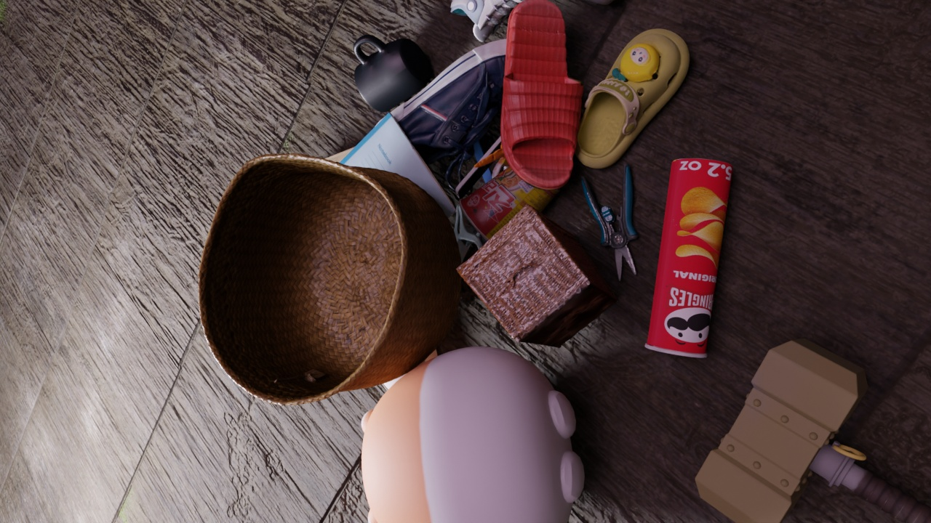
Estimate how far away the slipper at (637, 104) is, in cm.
83.0
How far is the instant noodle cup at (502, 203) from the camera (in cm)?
90.7
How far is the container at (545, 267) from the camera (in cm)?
80.8
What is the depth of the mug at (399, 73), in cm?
103.8
